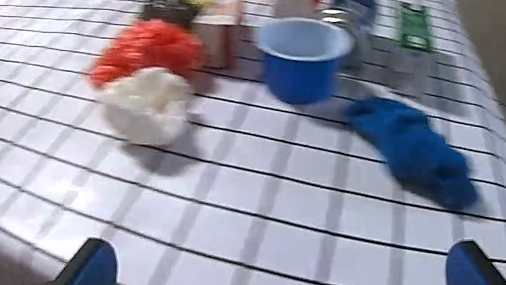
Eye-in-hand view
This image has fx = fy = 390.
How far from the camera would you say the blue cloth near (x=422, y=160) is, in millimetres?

262

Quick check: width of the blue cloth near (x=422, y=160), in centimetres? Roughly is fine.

4

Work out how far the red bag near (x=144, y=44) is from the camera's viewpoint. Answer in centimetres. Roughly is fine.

33

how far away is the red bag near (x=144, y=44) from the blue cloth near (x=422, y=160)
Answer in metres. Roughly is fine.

0.25

